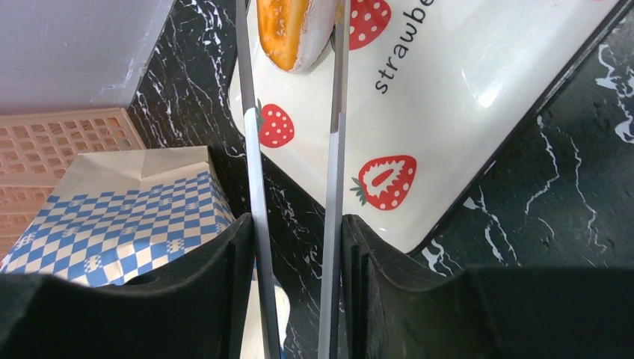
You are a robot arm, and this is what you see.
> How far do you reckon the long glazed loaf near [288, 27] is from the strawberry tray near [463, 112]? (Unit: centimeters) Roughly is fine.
15 centimeters
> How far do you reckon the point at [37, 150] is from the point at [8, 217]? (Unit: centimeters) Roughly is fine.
11 centimeters
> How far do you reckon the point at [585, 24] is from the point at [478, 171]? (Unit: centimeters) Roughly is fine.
10 centimeters
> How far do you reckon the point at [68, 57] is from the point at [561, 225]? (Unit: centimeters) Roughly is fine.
59 centimeters
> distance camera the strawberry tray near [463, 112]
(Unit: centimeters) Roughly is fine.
23 centimeters
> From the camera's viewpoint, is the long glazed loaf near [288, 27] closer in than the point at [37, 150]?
yes
